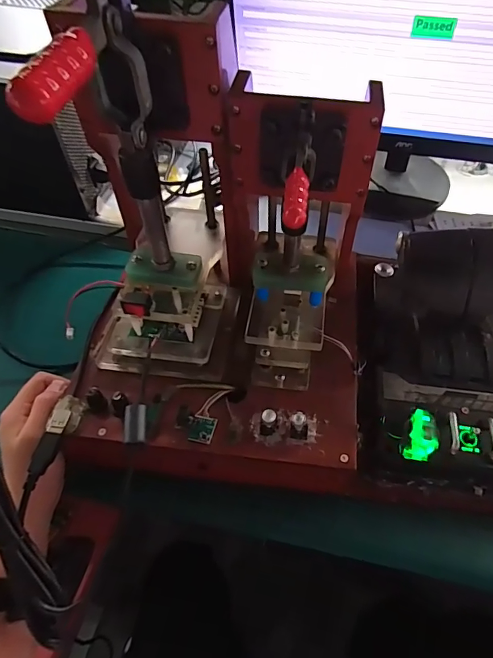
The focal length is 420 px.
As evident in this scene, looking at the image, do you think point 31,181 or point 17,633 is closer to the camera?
point 17,633

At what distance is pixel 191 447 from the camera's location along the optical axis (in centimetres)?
35.1

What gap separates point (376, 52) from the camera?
485 mm

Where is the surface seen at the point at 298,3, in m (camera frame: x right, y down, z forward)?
(0.063, -0.387, 0.478)

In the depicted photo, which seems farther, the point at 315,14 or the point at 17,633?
the point at 315,14

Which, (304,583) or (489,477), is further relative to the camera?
(304,583)

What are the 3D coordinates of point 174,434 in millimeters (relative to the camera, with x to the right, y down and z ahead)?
(-56, 86, 357)

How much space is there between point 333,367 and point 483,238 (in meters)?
0.19

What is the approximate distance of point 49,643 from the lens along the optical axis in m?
0.32

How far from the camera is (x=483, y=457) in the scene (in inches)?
13.14

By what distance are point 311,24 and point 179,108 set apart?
1.072 ft

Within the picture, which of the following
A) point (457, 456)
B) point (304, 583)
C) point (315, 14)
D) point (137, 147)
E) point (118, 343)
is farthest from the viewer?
point (304, 583)

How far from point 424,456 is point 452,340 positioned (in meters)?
0.12

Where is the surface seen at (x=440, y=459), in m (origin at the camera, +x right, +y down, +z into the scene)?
(0.163, 0.108, 0.340)

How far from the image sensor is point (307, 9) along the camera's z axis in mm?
481

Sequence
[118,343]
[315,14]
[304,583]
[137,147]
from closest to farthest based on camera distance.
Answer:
[137,147] → [118,343] → [315,14] → [304,583]

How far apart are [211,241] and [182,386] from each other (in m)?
0.14

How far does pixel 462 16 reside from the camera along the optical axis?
0.43 meters

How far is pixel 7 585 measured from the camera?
0.33 meters

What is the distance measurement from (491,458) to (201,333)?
268mm

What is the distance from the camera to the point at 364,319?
1.427 feet

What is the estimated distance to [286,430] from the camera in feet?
1.15

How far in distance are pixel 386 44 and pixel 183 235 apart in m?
0.34
